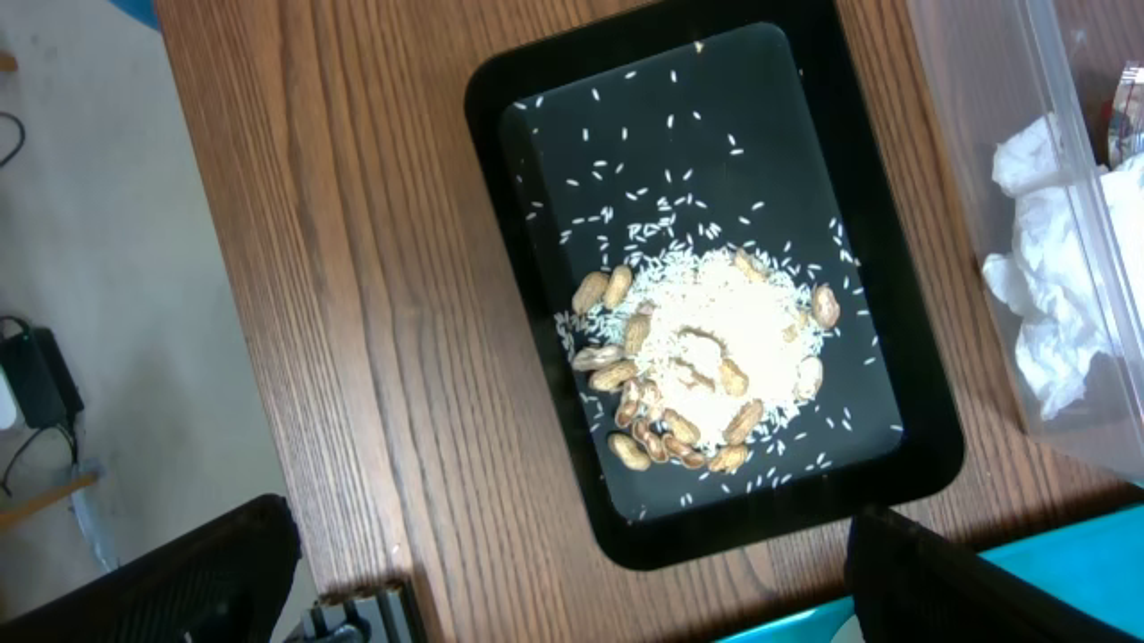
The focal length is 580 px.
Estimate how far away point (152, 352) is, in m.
1.195
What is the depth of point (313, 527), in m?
0.344
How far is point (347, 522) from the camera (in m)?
0.343
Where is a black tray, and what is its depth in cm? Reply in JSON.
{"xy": [808, 145], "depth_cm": 31.5}
